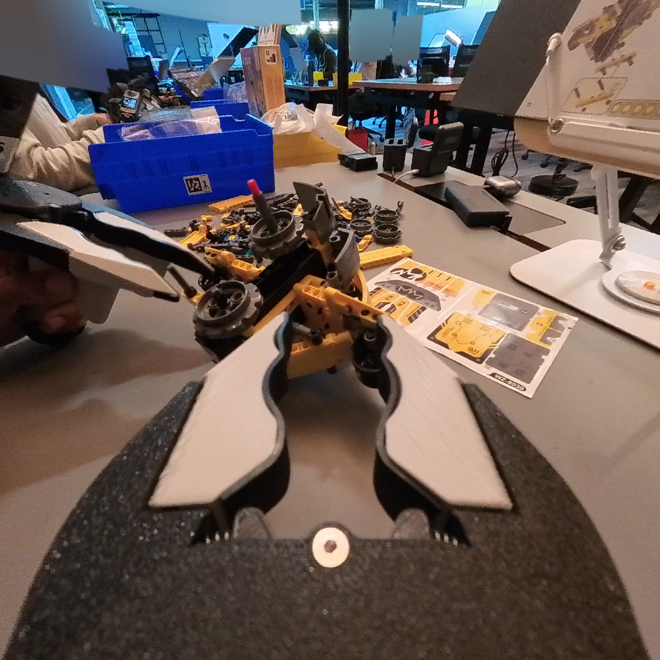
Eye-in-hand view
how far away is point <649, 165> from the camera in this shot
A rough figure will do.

I'd estimate 23 centimetres.

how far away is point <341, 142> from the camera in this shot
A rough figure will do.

I'd estimate 80 centimetres.

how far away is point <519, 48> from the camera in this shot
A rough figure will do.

I'd estimate 33 centimetres.

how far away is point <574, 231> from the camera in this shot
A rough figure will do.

I'd estimate 44 centimetres.

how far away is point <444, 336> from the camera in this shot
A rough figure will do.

I'd estimate 28 centimetres.

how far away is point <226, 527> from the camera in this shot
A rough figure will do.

I'd estimate 6 centimetres.

